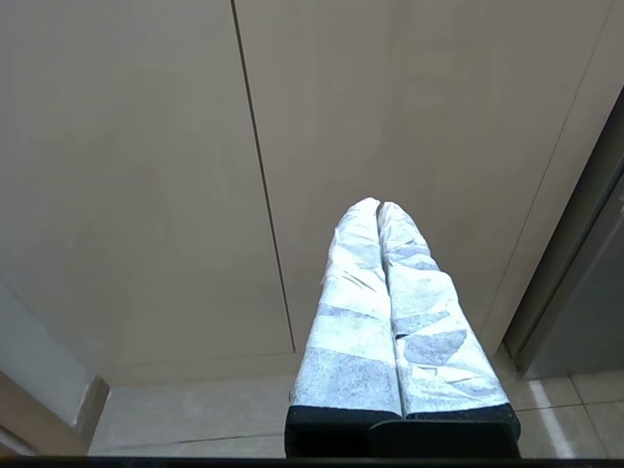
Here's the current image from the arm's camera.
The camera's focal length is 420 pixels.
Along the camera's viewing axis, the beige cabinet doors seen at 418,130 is 64.3 centimeters out.
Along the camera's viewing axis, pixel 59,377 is 109.6 centimeters out.
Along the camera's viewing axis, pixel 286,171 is 69.2 centimeters out.
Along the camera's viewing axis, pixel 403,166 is 69.2 centimeters out.
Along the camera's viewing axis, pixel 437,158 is 68.2 centimeters out.
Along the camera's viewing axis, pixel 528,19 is 52.7 centimeters out.
